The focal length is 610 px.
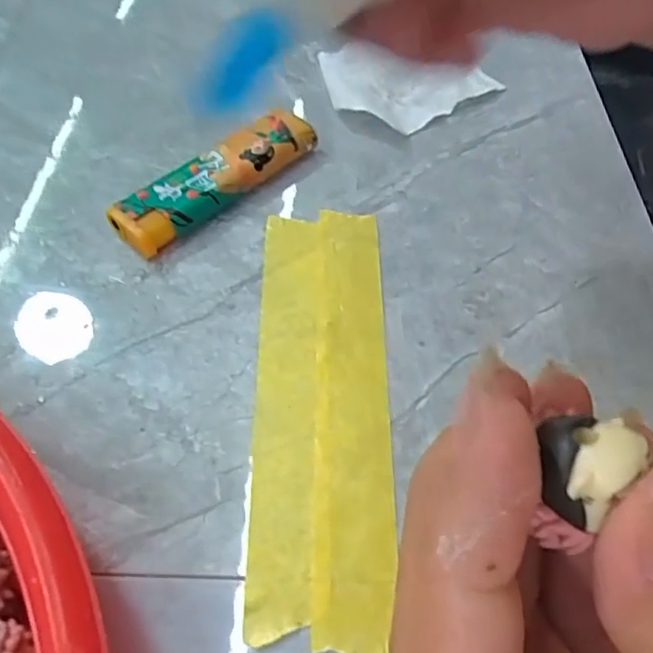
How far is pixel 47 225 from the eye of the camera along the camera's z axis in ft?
0.676

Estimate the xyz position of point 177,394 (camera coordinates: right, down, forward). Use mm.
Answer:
(-41, 19, 167)

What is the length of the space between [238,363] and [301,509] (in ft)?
0.150

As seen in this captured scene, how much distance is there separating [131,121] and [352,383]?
147mm

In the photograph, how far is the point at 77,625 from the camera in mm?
108

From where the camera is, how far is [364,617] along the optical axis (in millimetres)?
133

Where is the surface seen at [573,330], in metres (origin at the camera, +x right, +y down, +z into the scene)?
(0.072, 0.001, 0.178)

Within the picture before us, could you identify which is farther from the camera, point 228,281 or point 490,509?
point 228,281

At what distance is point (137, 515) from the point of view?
0.148 meters

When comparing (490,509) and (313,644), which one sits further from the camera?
(313,644)

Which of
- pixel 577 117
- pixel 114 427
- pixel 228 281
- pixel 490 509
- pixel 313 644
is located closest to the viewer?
pixel 490 509

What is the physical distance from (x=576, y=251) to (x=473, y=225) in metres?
0.034

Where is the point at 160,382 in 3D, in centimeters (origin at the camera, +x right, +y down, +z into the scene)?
(-4.6, 1.6, 17.0)

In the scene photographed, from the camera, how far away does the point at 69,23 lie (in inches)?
11.37

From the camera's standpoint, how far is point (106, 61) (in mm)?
261

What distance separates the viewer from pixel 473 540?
0.075m

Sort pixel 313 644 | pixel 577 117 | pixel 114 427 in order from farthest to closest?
pixel 577 117 > pixel 114 427 > pixel 313 644

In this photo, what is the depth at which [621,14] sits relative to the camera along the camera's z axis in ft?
0.475

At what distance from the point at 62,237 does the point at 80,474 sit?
86 mm

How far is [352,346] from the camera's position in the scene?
0.577 ft

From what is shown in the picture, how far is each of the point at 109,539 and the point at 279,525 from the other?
41mm

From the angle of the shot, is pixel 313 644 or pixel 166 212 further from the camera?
pixel 166 212
